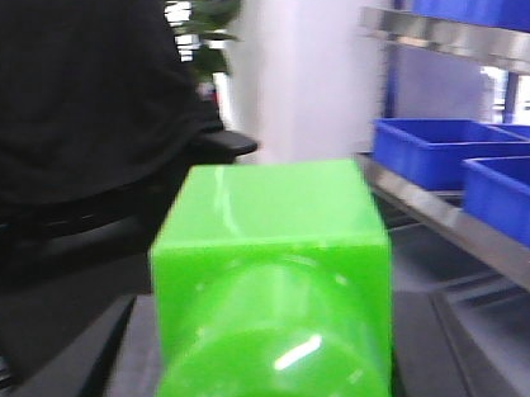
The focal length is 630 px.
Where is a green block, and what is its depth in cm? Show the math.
Pixel: (266, 241)
Endpoints: (158, 324), (392, 323)
Size in the image = sqrt((392 - 158)^2 + (324 - 323)^2) = 234 px
Actual size ≈ 3.2 cm
Depth = focal length * actual size / size in the image = 630 * 3.2 / 234 = 8.6 cm
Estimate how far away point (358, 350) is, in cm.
7.7
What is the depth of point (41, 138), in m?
1.343
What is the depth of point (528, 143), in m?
2.124
